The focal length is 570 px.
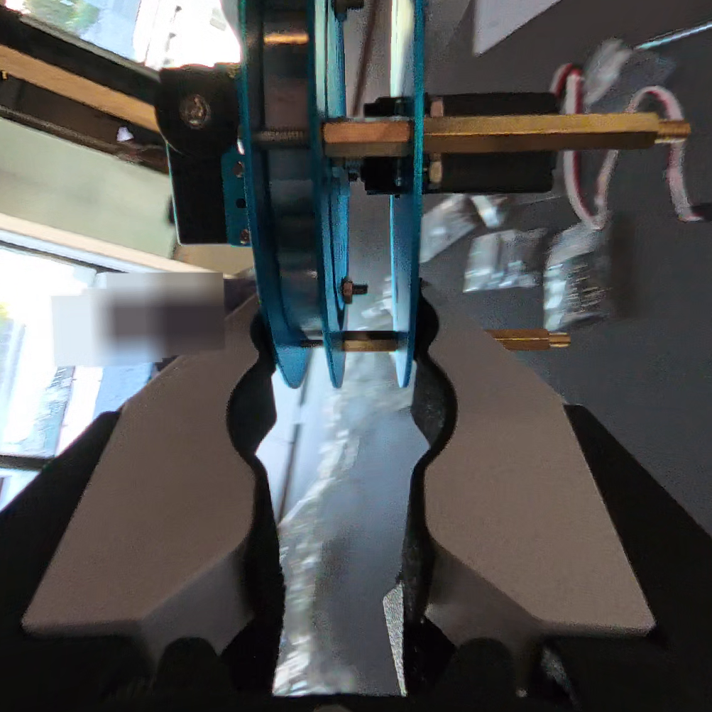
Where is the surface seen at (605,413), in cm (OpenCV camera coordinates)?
(12.6, 2.9, 29.3)

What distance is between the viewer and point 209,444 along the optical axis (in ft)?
0.286

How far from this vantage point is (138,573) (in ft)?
0.226

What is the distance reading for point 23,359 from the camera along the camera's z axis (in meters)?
3.211

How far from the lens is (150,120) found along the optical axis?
304.0 cm

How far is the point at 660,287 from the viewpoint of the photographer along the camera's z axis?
0.279 m

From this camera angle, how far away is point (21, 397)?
321.3cm

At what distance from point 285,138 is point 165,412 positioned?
4.9 cm

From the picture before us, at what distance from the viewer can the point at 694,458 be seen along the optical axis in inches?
9.90

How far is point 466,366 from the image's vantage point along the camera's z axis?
103 mm

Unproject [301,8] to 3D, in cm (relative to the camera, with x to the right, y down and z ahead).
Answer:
(-0.9, -5.7, 9.3)

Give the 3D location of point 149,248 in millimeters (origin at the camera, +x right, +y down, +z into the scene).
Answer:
(-1201, -627, 3289)

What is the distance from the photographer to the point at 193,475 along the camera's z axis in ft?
0.268
